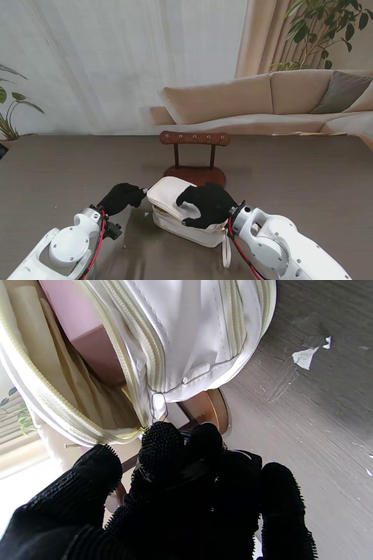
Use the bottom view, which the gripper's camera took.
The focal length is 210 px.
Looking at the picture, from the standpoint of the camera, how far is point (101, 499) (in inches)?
3.72

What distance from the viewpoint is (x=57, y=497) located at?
8.0 centimetres

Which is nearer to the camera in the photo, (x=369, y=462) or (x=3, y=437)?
(x=369, y=462)

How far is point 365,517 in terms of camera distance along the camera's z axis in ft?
0.482

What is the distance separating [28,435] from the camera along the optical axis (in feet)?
1.815

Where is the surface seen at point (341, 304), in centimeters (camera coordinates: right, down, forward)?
(6.4, -4.8, 9.8)

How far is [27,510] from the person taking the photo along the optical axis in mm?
72

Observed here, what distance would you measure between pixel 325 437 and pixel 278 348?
0.062 m

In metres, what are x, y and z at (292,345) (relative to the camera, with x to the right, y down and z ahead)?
(0.058, -0.042, 0.128)

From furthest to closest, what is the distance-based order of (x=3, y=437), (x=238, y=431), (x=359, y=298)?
(x=3, y=437) > (x=238, y=431) > (x=359, y=298)

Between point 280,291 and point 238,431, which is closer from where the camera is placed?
point 280,291

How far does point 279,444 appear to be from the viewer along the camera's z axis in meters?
0.186

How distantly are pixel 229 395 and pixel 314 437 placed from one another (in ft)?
0.278

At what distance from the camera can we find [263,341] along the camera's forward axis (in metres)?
0.143

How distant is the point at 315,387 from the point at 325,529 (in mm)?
138

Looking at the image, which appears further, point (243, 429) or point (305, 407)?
point (243, 429)

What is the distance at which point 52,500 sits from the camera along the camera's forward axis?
0.255 feet

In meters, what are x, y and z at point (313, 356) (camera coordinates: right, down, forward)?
(0.066, -0.033, 0.121)

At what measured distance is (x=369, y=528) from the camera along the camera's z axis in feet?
0.486

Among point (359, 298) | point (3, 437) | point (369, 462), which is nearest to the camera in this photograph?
point (359, 298)

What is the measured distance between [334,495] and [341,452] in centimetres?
4.3

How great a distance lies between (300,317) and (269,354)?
3.1cm

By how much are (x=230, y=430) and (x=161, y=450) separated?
169mm
